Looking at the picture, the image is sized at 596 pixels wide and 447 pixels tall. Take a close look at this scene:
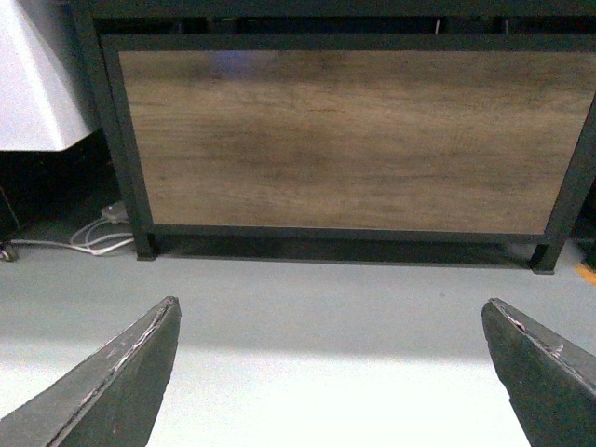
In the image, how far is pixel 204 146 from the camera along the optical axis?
80.3 centimetres

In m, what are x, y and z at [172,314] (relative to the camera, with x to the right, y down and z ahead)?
(-0.032, 0.022, 0.094)

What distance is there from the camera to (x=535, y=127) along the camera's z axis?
0.74m

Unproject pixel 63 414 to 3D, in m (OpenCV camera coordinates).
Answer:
(-0.039, 0.031, 0.061)

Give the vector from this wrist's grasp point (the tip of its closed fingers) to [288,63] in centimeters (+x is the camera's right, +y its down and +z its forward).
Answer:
(-2.7, -33.6, 60.5)

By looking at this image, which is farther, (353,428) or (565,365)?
(353,428)

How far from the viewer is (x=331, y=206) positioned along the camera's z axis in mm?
858

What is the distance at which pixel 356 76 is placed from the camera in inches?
27.95

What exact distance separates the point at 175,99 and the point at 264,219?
0.32 meters

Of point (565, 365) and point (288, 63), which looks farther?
point (288, 63)

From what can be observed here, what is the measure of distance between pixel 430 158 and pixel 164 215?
2.065 feet

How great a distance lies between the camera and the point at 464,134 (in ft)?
2.48

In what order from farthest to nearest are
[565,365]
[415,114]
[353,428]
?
1. [415,114]
2. [353,428]
3. [565,365]

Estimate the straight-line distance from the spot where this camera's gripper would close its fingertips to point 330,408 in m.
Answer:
0.60

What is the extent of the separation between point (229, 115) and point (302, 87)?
0.16 m

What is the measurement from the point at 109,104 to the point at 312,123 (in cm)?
42.8

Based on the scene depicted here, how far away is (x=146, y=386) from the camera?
0.08m

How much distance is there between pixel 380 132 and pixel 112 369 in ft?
2.48

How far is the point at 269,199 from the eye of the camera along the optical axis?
86.0 cm

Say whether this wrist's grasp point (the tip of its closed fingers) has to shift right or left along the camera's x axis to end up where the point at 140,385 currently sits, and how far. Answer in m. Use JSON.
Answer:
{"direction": "left", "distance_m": 0.041}

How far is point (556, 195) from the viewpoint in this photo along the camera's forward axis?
2.678ft

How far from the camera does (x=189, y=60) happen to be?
28.06 inches

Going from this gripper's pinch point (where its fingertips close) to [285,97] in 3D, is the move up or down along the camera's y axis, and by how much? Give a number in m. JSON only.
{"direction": "up", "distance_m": 0.283}

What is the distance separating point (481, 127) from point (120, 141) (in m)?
0.77

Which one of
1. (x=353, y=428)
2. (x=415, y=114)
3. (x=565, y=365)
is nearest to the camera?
(x=565, y=365)

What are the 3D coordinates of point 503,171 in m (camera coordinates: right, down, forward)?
(0.442, -0.121, 0.794)
